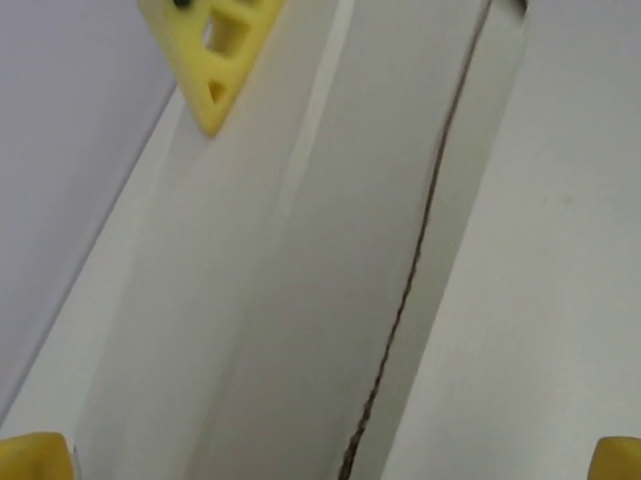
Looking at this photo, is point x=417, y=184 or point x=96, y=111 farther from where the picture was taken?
point x=96, y=111
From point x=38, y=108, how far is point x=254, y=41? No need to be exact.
around 519 millimeters
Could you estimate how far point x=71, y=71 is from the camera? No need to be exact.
around 571 millimeters
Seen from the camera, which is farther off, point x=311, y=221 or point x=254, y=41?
point x=254, y=41
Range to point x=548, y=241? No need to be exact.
around 301 millimeters
